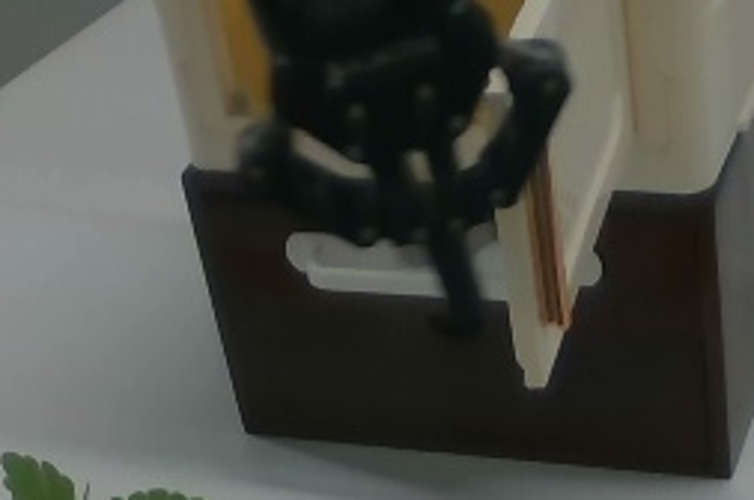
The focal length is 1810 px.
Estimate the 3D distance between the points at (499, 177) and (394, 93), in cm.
5.0
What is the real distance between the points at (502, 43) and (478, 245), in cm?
8.0
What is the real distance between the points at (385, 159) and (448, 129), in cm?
2.5
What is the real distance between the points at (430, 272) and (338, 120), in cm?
7.5
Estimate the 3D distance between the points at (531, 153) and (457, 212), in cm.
3.6
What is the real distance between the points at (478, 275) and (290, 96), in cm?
10.3
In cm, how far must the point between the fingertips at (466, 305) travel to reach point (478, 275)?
1.9
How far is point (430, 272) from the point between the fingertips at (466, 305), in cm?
2.5
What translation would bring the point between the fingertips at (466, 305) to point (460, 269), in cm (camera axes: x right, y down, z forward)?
-0.2, -1.3, -2.2
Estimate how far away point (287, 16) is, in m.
0.595
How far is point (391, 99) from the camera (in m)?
0.636
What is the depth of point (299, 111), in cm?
63.6
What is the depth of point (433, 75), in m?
0.627
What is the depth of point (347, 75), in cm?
63.0
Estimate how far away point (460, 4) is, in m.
0.620
